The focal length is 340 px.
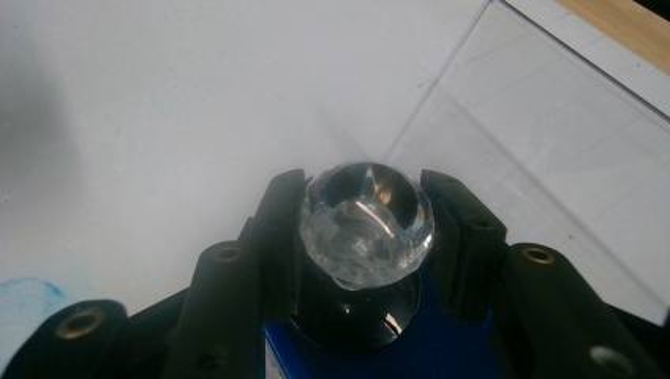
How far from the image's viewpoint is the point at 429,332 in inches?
5.27

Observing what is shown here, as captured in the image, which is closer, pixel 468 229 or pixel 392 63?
pixel 468 229

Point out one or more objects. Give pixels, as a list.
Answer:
- faceted clear knob [367,226]

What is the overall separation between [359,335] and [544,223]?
12.9cm

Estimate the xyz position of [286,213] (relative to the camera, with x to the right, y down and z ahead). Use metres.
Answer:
(-0.012, 0.006, 0.084)

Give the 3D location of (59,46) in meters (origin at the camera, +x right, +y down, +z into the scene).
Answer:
(-0.180, -0.094, 0.224)

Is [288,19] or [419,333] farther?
[288,19]

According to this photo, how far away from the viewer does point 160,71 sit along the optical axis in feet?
0.711

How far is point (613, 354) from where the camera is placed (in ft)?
0.156

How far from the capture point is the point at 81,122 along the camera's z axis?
0.195 m

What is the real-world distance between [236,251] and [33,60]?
9.51 inches

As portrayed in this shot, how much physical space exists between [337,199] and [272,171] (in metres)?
0.099

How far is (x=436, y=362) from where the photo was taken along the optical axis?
5.07 inches

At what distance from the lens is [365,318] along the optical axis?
9.8cm

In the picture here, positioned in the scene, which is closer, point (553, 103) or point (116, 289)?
point (116, 289)

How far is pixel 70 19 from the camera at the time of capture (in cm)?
23.7

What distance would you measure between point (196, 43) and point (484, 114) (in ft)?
0.635

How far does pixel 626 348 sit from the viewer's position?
48 mm
